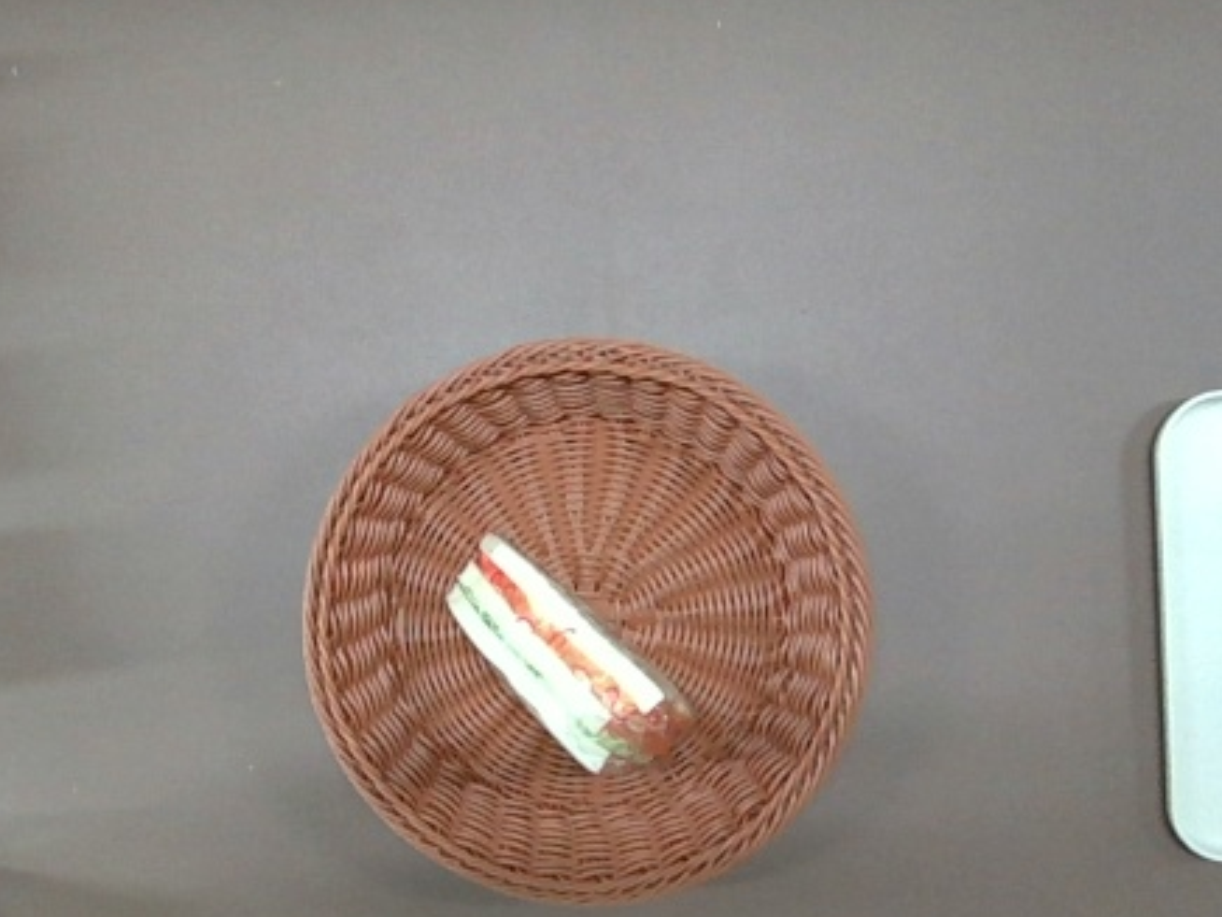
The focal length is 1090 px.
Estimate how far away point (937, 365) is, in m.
0.600
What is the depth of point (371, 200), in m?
0.596
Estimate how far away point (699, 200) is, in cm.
59.4
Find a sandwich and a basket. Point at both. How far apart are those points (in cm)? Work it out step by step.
Sandwich: pixel (573, 654), depth ≈ 52.1 cm
Basket: pixel (404, 761), depth ≈ 59.3 cm
Difference in the image plane ≈ 11.1 cm
Depth difference = 59.3 - 52.1 = 7.2 cm
Distance = √(difference in the image plane² + depth difference²) = √(11.1² + 7.2²) = 13.2 cm
